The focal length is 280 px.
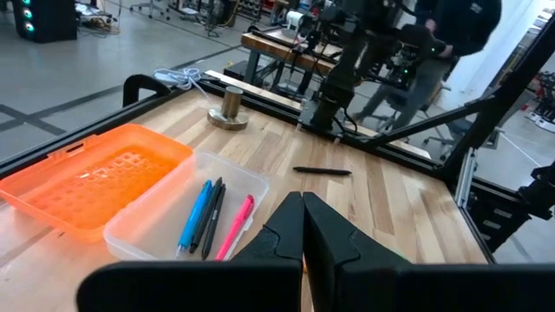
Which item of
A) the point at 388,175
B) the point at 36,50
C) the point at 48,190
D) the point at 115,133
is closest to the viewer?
the point at 48,190

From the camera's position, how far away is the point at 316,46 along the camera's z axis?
1.74 metres

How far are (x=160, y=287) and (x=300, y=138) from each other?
2.223ft

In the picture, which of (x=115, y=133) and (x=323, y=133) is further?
(x=323, y=133)

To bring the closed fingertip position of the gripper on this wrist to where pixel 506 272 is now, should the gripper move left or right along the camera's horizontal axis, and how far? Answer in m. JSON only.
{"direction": "right", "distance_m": 0.018}

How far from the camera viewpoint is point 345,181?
1.954 feet

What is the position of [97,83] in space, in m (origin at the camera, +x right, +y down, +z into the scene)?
(-1.634, -0.674, 2.503)

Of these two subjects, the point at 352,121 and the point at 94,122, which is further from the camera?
the point at 352,121

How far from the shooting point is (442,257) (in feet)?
1.57

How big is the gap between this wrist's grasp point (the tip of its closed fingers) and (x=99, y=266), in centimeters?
29.5

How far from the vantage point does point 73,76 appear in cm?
247.6

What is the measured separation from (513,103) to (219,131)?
25.74 inches

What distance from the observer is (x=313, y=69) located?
5.338 ft

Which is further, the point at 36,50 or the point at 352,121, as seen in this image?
the point at 36,50

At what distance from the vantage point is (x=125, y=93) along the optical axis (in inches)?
24.94

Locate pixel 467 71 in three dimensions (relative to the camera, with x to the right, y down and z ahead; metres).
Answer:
(2.897, -1.338, 4.273)

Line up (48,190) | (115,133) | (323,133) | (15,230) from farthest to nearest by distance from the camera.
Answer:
(323,133)
(115,133)
(48,190)
(15,230)

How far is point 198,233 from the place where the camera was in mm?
356

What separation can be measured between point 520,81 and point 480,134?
134 mm

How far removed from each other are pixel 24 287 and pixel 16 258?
0.04m

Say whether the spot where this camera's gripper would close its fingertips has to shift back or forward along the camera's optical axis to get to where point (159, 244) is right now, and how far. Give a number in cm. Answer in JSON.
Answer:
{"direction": "forward", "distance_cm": 22.6}

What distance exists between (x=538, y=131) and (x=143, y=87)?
21.851 ft

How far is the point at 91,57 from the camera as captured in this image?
2.92m

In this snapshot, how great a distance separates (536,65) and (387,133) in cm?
32.1

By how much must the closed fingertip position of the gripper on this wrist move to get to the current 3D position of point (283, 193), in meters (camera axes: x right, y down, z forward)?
(-0.003, 0.043, 0.389)

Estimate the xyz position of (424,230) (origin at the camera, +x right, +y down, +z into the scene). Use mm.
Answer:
(275, 137, 528)

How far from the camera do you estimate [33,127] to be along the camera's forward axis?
1763 millimetres
